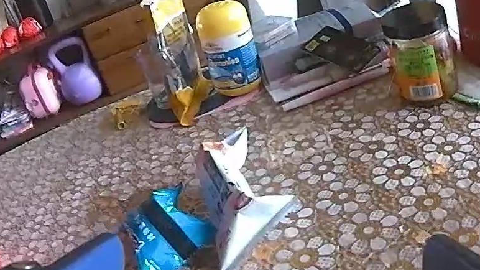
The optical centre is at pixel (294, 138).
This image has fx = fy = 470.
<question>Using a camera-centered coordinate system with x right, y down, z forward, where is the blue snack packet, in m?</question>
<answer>(-0.080, 0.072, 0.319)</answer>
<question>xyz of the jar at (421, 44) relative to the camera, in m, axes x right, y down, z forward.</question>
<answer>(0.125, -0.075, 0.387)</answer>
